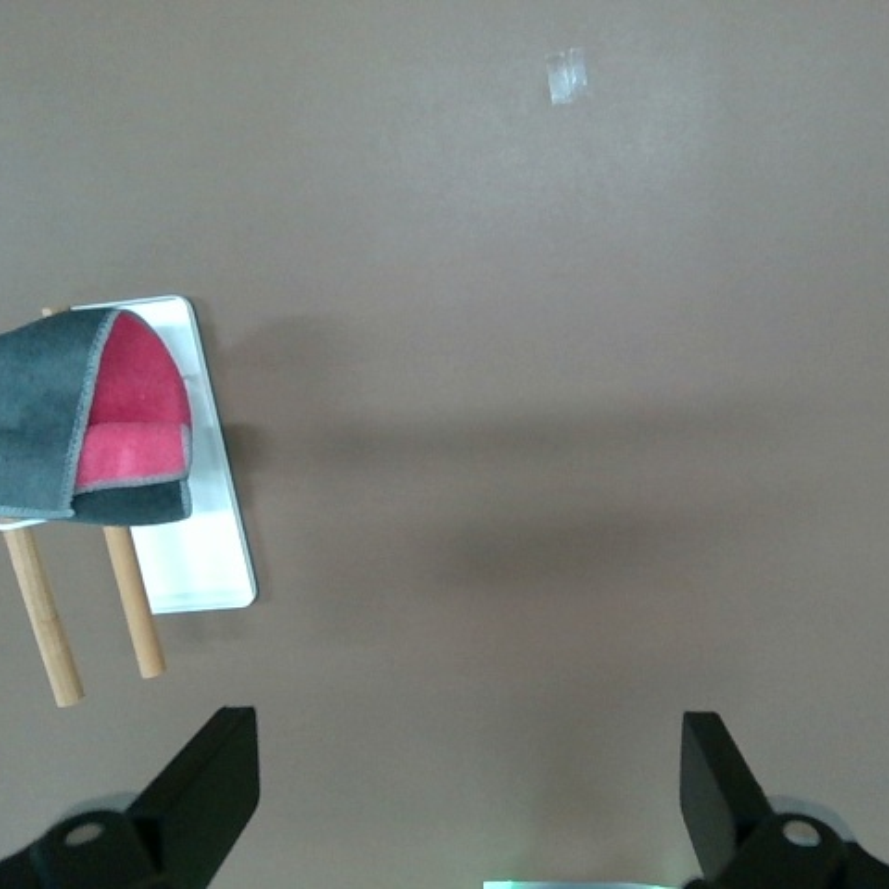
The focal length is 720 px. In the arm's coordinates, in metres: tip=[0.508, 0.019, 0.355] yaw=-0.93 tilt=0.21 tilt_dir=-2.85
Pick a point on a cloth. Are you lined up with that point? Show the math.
Cloth: at (62, 412)
Where the gripper would land: (541, 393)
Gap right in the image ≈ -0.267 m
Gap up in the image ≈ 0.017 m (measured parallel to the ground, though from here the point appears below the landing spot)
Image right, in the arm's axes = (cos(yaw), sin(yaw)) = (cos(-0.93), sin(-0.93)) = (0.598, -0.802)
Image up, in the arm's axes = (-sin(yaw), cos(yaw)) = (0.802, 0.598)
Move = gap right × image right + gap up × image up = -0.267 × (0.598, -0.802) + 0.017 × (0.802, 0.598) = (-0.146, 0.224) m
New position = tip + move = (0.508, 0.019) + (-0.146, 0.224) = (0.362, 0.243) m
Length of the move = √((-0.146)² + 0.224²) = 0.267 m
Lined up (within 0.02 m)? 0.267 ≥ 0.02, so no
